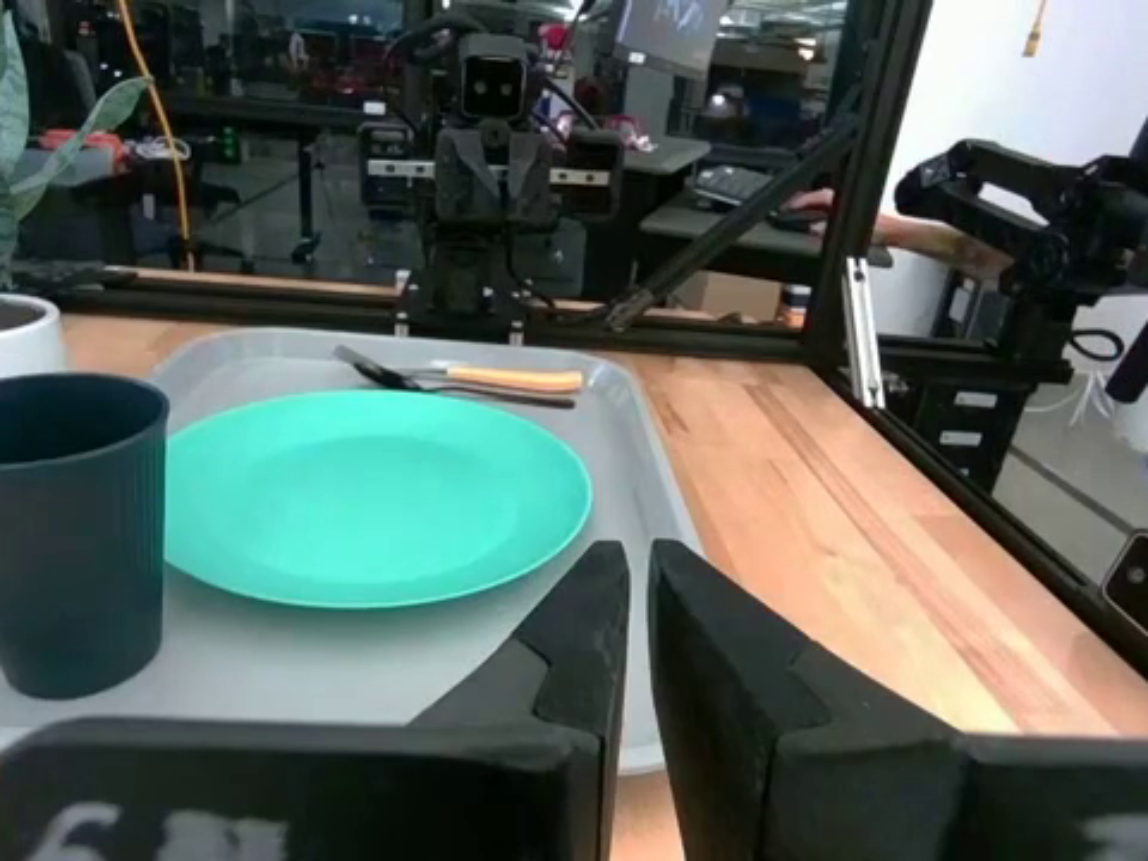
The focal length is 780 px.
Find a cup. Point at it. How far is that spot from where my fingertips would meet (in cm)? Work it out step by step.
Where the fingertips would meet: at (633, 574), depth: about 11.0 cm
Cup: at (84, 489), depth: about 25.6 cm
Forward = object depth - fingertip depth = 25.6 - 11.0 = 14.6 cm
Right of the fingertips: about -16.9 cm
Down from the fingertips: about -0.2 cm
Total distance = sqrt(forward^2 + right^2 + down^2) = sqrt(14.6^2 + (-16.9)^2 + (-0.2)^2) = 22.3 cm
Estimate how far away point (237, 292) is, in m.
0.76
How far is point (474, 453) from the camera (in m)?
0.52
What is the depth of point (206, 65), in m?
3.02
